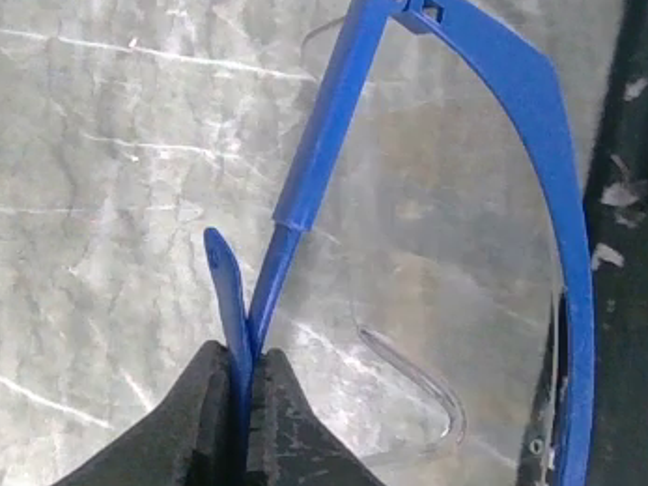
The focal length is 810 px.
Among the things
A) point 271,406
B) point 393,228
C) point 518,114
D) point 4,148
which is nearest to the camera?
point 271,406

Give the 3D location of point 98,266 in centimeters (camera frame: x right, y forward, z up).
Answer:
(-5.7, 20.2, -0.6)

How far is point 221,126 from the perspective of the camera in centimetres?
20.7

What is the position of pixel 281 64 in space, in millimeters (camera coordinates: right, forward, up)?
(-11, 209, 46)

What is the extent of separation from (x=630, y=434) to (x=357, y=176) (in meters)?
0.115

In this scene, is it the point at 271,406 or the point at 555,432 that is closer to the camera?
the point at 271,406

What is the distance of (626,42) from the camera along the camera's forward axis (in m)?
0.234

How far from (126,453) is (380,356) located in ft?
0.449

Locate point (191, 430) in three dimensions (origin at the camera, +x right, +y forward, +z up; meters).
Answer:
(-0.017, 0.100, -0.024)

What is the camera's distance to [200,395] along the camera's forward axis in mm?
113

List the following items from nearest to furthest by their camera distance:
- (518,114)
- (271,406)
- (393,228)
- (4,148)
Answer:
(271,406) → (518,114) → (4,148) → (393,228)

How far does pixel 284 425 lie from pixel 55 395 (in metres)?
0.119

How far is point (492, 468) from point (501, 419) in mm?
15

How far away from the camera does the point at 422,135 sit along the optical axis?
221 mm

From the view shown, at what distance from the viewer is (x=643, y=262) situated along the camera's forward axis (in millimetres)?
241

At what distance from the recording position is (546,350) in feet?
0.777

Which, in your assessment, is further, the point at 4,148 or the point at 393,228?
the point at 393,228

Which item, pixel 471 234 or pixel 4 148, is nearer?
pixel 4 148

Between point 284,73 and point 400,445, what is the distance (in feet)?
0.351

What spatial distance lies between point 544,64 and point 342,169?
0.083 m

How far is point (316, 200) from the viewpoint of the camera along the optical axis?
13.0 cm

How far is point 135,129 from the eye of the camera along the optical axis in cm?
20.2

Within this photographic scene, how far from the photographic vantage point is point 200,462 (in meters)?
0.090
